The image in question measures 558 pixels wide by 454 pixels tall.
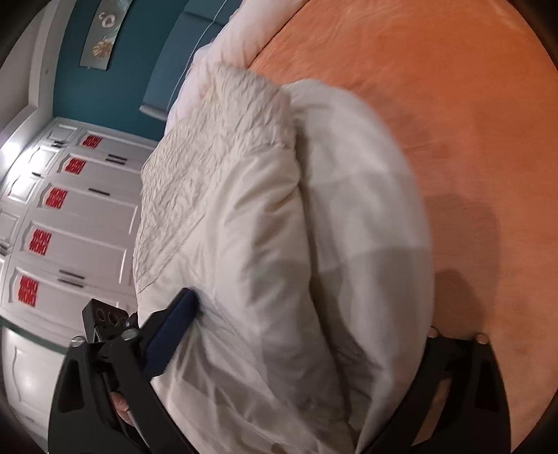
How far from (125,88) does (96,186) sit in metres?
0.921

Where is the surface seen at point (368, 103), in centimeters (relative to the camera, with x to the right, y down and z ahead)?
(6.9, -9.5, 13.6)

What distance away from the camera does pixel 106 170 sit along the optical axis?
1.392 metres

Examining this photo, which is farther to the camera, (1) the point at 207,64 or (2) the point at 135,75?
(2) the point at 135,75

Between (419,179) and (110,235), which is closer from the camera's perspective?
(419,179)

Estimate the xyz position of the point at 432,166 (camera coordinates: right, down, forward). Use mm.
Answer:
(81, -32, 89)

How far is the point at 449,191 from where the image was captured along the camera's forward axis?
7.9 cm

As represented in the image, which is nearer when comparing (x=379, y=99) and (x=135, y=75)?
(x=379, y=99)

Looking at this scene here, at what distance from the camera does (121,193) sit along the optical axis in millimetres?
1411

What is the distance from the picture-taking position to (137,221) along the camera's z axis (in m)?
1.402

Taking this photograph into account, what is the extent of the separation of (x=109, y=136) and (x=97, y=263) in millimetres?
1371

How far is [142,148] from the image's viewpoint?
1.761 m

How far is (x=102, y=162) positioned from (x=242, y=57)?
1.695 meters

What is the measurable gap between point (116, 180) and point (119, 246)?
0.629 m

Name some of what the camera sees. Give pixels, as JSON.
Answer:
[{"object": "teal wall", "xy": [115, 87]}]

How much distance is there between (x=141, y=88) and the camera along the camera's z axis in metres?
1.299

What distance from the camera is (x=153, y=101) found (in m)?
1.379

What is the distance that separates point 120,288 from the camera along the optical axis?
43.07 inches
